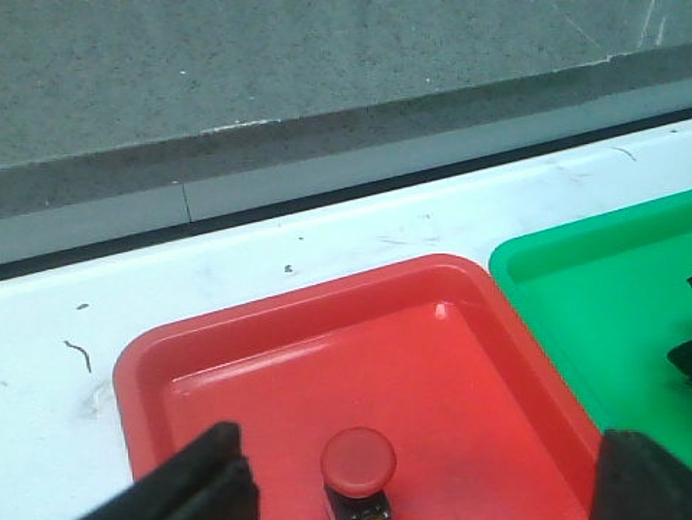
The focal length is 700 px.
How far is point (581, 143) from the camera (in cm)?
69.1
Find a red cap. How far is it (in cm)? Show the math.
Location: (357, 457)
Opposite edges: (321, 463), (396, 463)
Apparent span = 396 - 321 = 75 px
True span ≈ 3.7 cm
Depth = focal length · true span / apparent span = 700 · 3.7 / 75 = 34.5 cm
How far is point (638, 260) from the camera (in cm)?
58.2
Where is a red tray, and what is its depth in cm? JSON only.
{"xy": [415, 352], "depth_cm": 49.9}
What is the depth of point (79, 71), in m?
0.53
